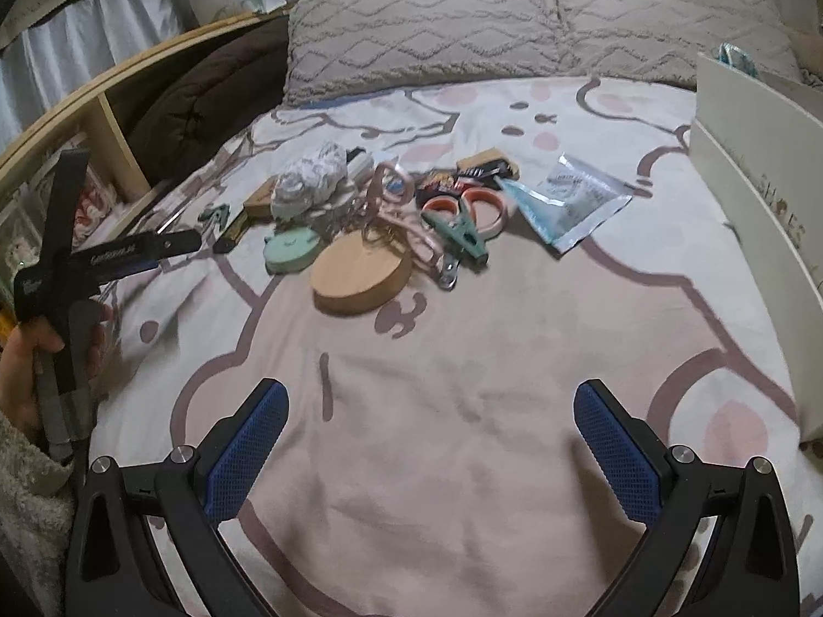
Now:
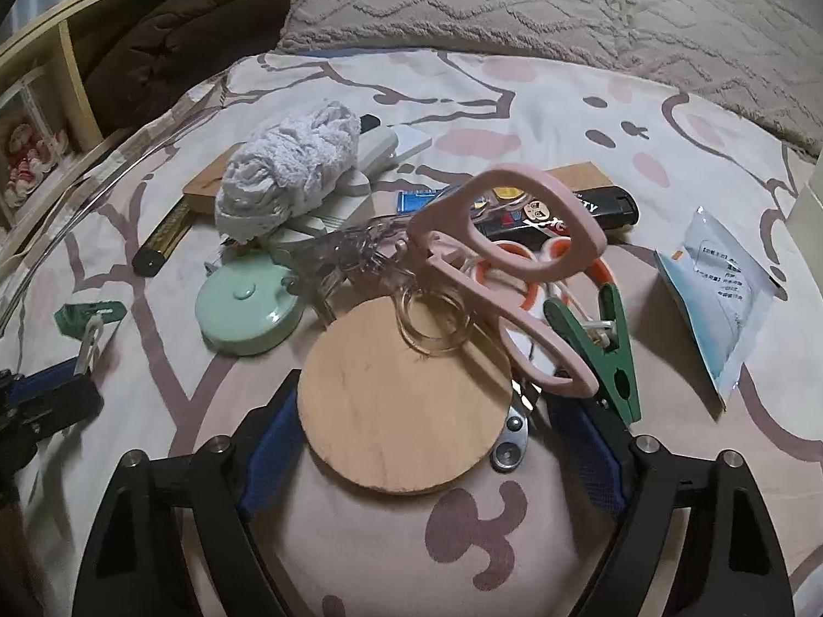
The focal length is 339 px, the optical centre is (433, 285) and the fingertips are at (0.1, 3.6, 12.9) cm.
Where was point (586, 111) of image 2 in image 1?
[508, 114]
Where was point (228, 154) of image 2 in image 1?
[268, 181]
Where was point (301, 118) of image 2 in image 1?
[313, 153]
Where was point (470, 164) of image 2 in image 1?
[418, 166]
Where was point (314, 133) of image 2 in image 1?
[320, 159]
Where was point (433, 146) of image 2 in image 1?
[399, 160]
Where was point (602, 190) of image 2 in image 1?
[491, 162]
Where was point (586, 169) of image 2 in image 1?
[488, 153]
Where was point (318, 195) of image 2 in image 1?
[326, 191]
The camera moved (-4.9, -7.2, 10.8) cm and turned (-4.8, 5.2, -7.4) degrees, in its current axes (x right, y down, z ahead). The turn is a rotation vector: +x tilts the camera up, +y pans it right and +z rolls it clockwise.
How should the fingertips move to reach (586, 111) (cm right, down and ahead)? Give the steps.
Match in image 1: (508, 114)
Lens distortion: too large to triangulate
Depth ≈ 25.1 cm
Right of the camera ≈ 13.7 cm
Down from the camera ≈ -15.6 cm
From the fingertips = (right, down, depth) - fingertips = (13.7, -15.6, 25.1) - (0.1, 3.6, 12.9) = (13.6, -19.2, 12.2) cm
Would closing now pinch that exact spot? no
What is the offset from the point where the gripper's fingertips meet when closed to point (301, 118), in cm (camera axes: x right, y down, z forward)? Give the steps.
Match in image 1: (313, 153)
Lens distortion: too large to triangulate
Depth ≈ 13.7 cm
Right of the camera ≈ -6.2 cm
Down from the camera ≈ -7.9 cm
From the fingertips = (right, down, depth) - fingertips = (-6.2, -7.9, 13.7) - (0.1, 3.6, 12.9) = (-6.3, -11.5, 0.8) cm
Would closing now pinch that exact spot? no
